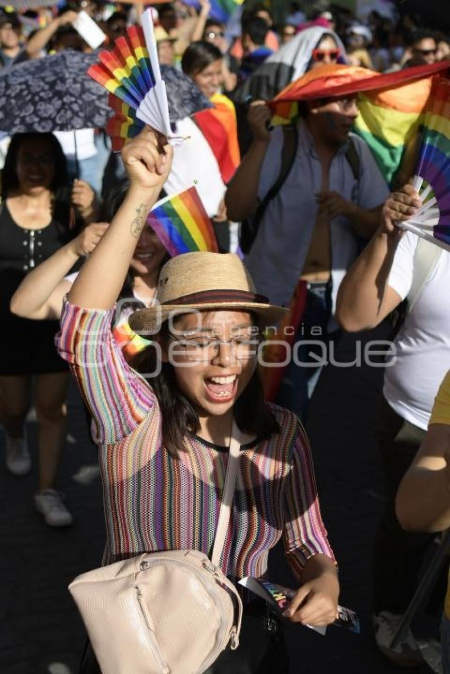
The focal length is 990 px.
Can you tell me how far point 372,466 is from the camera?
544 cm

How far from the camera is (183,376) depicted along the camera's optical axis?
240 centimetres

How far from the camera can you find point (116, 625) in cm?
196

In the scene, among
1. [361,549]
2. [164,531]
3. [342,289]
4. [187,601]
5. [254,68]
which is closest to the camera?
[187,601]

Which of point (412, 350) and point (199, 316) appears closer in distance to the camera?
point (199, 316)

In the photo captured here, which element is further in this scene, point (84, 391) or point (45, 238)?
point (45, 238)

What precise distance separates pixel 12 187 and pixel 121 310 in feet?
4.34

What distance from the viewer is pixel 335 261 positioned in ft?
14.7

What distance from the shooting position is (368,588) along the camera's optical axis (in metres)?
4.21

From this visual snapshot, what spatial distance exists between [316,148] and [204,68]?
2439mm

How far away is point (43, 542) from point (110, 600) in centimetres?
276

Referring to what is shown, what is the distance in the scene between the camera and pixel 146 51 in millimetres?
2340

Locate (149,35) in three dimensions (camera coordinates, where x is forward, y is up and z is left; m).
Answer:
(2.14, 0.65, 0.16)

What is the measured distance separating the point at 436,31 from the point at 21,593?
5.76 metres

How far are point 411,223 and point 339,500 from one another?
101 inches

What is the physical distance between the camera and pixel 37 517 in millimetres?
4848

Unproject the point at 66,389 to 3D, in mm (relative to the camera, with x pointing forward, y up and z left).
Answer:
(4801, -256, 768)

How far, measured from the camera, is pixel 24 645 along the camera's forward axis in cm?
383

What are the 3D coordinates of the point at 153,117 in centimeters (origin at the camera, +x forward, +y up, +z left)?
(230, 51, 17)

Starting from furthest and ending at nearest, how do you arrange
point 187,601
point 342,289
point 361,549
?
point 361,549
point 342,289
point 187,601

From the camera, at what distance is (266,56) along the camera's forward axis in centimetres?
978

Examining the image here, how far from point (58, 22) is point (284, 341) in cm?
463

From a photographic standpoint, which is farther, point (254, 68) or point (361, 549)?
point (254, 68)
